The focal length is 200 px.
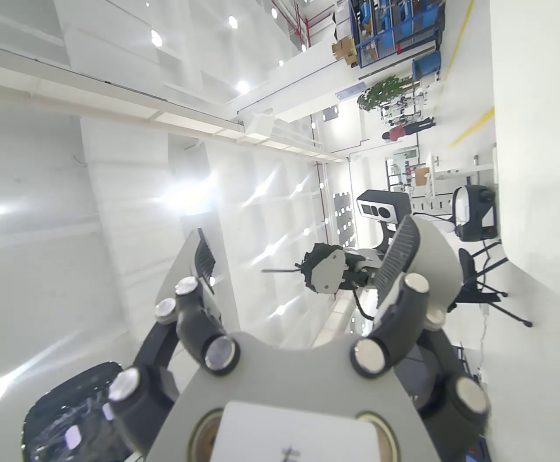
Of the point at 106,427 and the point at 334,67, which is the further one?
the point at 334,67

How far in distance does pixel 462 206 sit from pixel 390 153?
436.9cm

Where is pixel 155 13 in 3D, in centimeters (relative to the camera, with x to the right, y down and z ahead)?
(-269.6, -385.5, 369.5)

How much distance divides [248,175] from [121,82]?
9.211 ft

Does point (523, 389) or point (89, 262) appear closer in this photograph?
point (523, 389)

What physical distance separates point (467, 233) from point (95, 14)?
6.13 meters

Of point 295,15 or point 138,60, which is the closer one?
point 138,60

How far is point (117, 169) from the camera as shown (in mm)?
3619

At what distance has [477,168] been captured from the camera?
7.250 ft

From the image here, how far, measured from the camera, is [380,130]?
6131 millimetres

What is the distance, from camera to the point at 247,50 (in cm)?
502.6

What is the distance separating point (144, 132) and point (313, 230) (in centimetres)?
507.3

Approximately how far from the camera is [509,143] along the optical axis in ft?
1.20

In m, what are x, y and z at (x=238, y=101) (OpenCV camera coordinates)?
(-1.604, -3.126, 5.309)

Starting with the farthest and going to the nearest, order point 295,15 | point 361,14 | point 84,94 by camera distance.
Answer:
point 295,15
point 361,14
point 84,94

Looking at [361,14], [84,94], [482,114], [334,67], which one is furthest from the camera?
[334,67]

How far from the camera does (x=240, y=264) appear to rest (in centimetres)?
463.8

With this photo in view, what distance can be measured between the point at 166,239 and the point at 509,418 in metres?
5.66

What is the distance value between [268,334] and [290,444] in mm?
5601

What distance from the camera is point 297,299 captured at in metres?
5.58

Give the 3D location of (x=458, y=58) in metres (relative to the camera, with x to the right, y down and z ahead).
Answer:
(2.392, -2.331, 2.882)

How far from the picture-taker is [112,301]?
11.212 ft

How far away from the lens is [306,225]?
6427mm
